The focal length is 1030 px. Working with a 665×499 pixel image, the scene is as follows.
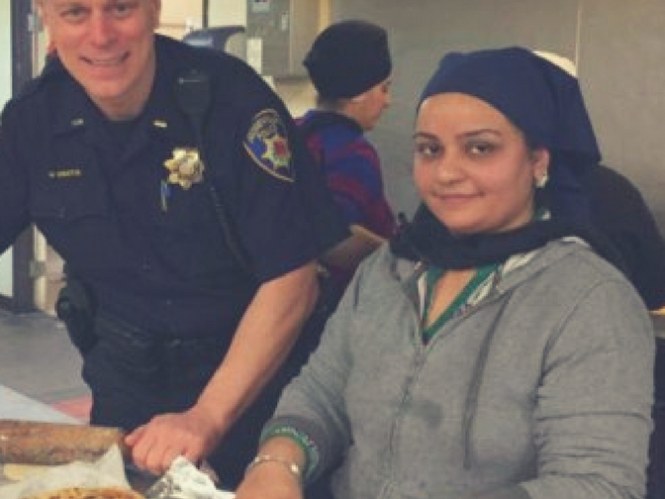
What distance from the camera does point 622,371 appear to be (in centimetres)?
126

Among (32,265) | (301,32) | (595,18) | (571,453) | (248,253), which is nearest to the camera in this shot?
(571,453)

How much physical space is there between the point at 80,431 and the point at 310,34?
2.60 metres

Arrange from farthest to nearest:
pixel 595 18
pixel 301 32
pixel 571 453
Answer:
1. pixel 301 32
2. pixel 595 18
3. pixel 571 453

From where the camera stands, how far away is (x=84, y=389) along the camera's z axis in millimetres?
4938

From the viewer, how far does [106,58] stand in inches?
66.4

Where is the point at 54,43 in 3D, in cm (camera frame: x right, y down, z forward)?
(-47, -35, 172)

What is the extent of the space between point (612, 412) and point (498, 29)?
90.4 inches

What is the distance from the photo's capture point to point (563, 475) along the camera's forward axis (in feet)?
4.08

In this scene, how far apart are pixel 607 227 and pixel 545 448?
1195mm

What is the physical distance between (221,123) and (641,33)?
1.64 m

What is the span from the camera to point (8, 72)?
6.19 m

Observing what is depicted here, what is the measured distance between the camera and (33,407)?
1904 millimetres

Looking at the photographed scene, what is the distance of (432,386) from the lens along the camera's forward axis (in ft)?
4.52

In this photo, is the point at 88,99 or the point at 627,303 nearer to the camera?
the point at 627,303

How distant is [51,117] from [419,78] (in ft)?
6.33

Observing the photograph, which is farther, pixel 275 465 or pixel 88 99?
pixel 88 99

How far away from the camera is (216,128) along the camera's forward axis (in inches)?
73.3

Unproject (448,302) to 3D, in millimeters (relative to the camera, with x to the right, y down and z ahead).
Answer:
(159, 73, 1442)

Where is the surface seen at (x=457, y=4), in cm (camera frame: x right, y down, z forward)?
(41, -81, 347)

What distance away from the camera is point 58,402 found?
184 inches

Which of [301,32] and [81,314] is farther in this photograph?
[301,32]

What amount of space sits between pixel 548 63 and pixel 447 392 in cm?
47
